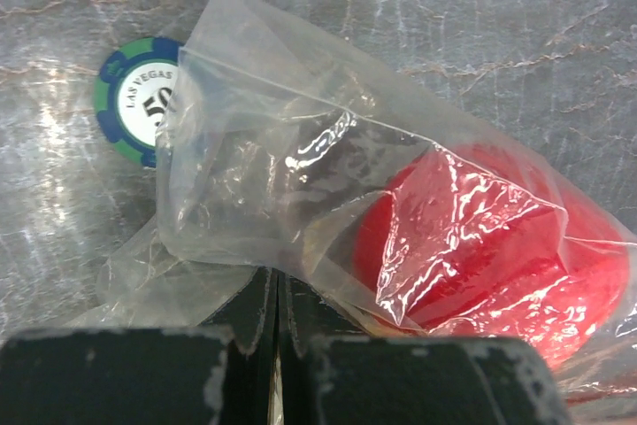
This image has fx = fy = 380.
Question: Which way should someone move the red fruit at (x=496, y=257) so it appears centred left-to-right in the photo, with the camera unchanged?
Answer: left

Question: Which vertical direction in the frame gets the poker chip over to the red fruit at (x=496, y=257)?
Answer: down

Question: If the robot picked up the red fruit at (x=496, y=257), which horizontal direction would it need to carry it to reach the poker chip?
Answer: left

